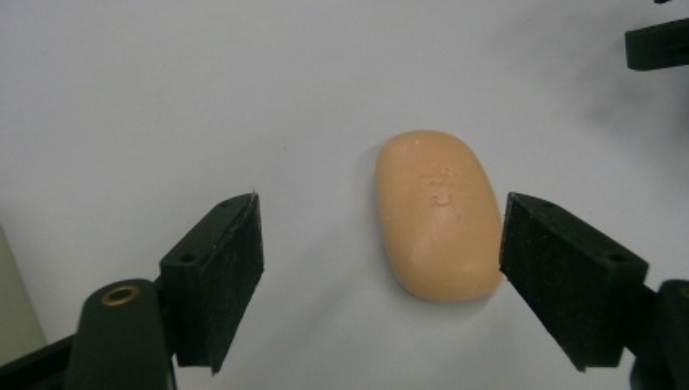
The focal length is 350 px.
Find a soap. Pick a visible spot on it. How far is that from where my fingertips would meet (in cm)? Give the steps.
Where the fingertips would meet: pixel (374, 218), depth ≈ 11.4 cm
Soap: pixel (439, 215), depth ≈ 15.8 cm
Forward = object depth - fingertip depth = 15.8 - 11.4 = 4.4 cm
Right of the fingertips ≈ 3.3 cm
Down from the fingertips ≈ 0.2 cm
Total distance = √(forward² + right² + down²) = √(4.4² + 3.3² + 0.2²) = 5.5 cm
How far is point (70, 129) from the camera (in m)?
0.207
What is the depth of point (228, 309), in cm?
7.6
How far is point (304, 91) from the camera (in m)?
0.231
